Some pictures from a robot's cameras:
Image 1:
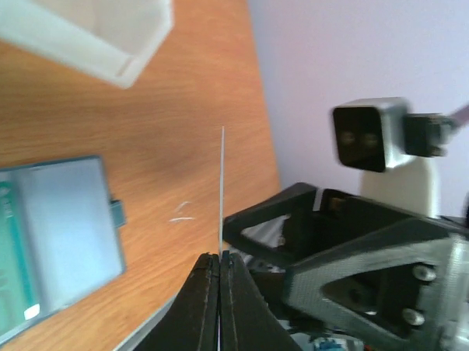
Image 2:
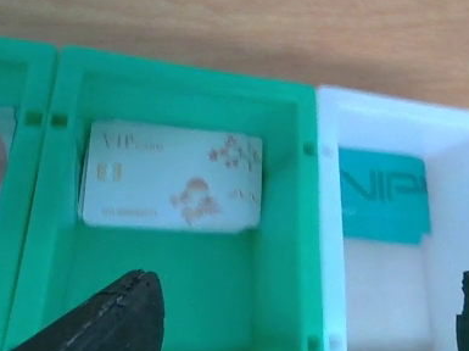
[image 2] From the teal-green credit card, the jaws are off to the left as seen in the photo.
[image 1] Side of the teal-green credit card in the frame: left.
